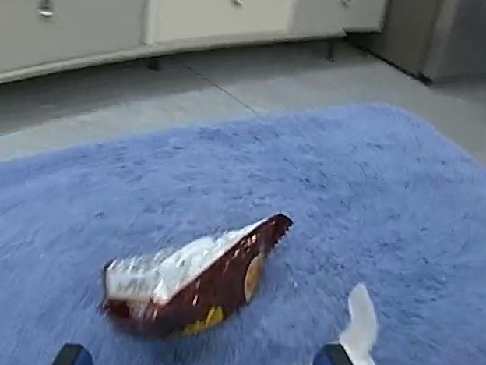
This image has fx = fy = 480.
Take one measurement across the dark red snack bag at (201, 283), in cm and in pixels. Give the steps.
Real size ≈ 3.8 cm
Endpoints: (190, 241), (213, 325)
Apparent size = √((213 - 190)² + (325 - 241)²) = 87 px
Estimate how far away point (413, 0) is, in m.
1.745
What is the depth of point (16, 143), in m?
1.133
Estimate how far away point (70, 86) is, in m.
1.383
